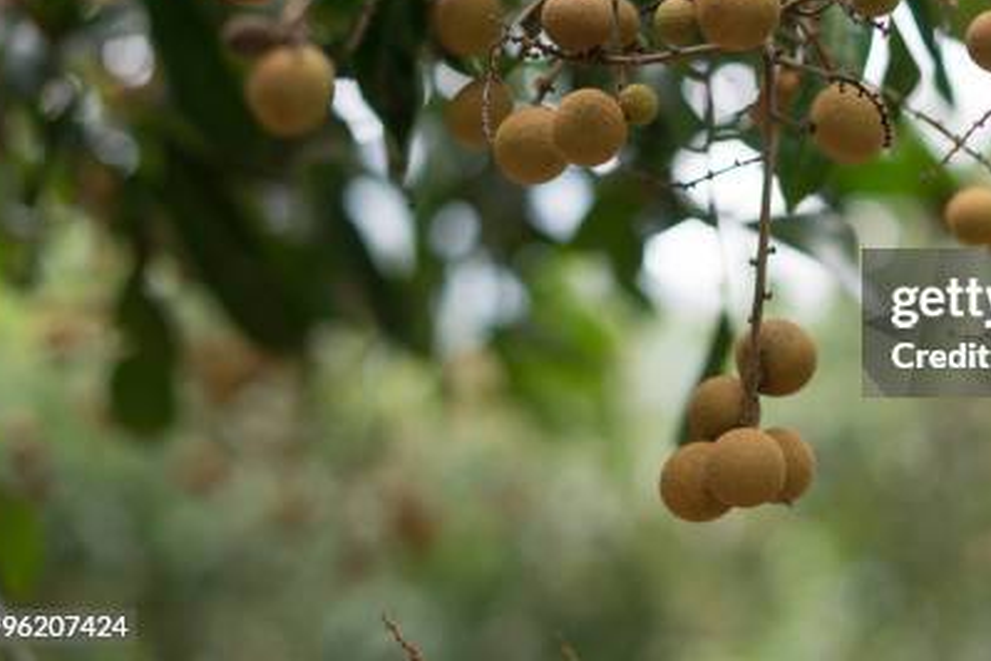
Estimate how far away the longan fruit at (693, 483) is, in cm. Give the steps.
Edges: (695, 442), (695, 523)
True size ≈ 2.5 cm
Size in pixels = 523 - 442 = 81 px
Focal length ≈ 1650 px
Distance = focal length × true size / size in pixels = 1650 × 2.5 / 81 = 50.9 cm
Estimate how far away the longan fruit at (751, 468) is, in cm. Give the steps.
Edges: (746, 427), (746, 508)
True size ≈ 2.4 cm
Size in pixels = 508 - 427 = 81 px
Distance = focal length × true size / size in pixels = 1650 × 2.4 / 81 = 48.9 cm
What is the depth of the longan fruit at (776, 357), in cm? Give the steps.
Edges: (746, 333), (796, 393)
True size ≈ 2.5 cm
Size in pixels = √((796 - 746)² + (393 - 333)²) = 78 px
Distance = focal length × true size / size in pixels = 1650 × 2.5 / 78 = 52.9 cm
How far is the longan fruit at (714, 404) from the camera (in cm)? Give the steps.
Edges: (713, 375), (713, 440)
True size ≈ 2.1 cm
Size in pixels = 440 - 375 = 65 px
Distance = focal length × true size / size in pixels = 1650 × 2.1 / 65 = 53.3 cm
